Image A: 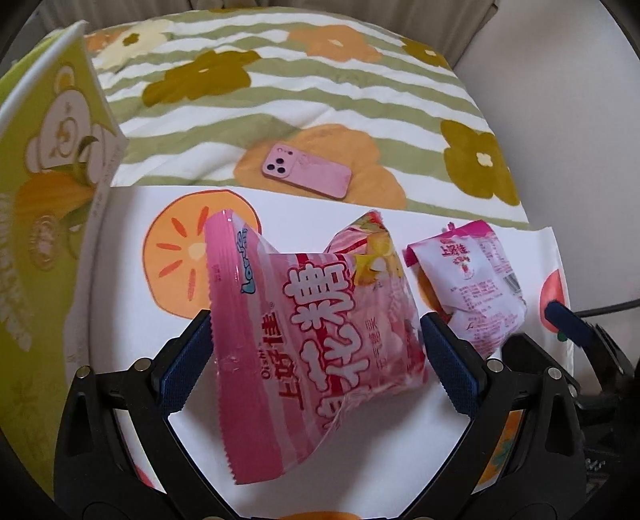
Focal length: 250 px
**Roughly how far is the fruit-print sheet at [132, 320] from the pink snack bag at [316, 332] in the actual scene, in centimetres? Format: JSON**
{"value_cm": 11.5}

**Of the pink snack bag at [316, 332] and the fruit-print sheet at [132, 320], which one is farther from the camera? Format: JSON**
{"value": "fruit-print sheet"}

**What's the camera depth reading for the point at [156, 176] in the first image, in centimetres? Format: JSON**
{"value_cm": 32.4}

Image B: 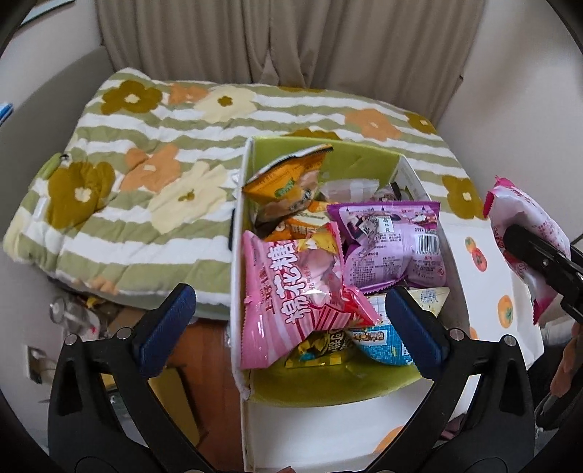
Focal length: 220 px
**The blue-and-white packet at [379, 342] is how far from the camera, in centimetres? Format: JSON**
{"value_cm": 17.6}

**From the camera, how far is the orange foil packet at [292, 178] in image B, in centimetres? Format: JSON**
{"value_cm": 24.3}

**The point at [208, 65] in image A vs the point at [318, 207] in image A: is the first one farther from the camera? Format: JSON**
{"value": true}

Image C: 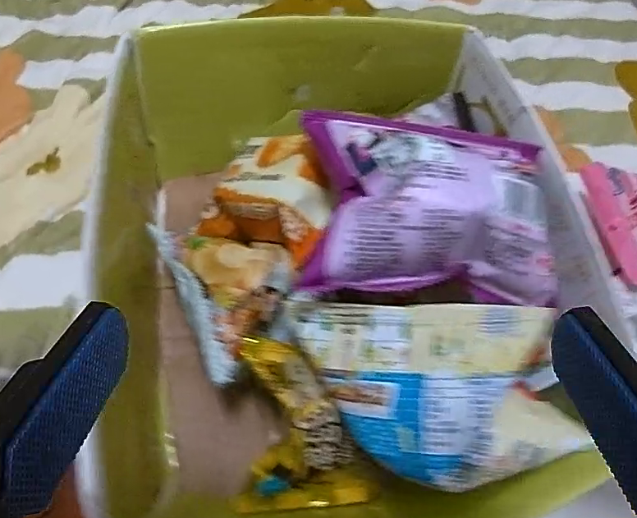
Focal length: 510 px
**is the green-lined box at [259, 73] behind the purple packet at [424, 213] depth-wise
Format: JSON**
{"value": true}

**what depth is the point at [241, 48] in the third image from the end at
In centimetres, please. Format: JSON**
{"value_cm": 48.1}

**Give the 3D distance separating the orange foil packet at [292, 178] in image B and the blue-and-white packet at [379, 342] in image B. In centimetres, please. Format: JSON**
{"value_cm": 19.1}

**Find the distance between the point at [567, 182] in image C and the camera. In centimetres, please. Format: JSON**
{"value_cm": 26.6}

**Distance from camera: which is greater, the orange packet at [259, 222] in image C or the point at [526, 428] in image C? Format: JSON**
{"value": "orange packet at [259, 222] in image C"}

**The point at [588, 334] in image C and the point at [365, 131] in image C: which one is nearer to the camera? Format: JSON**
{"value": "point at [588, 334] in image C"}

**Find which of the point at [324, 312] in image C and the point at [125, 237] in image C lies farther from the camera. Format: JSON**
{"value": "point at [125, 237] in image C"}

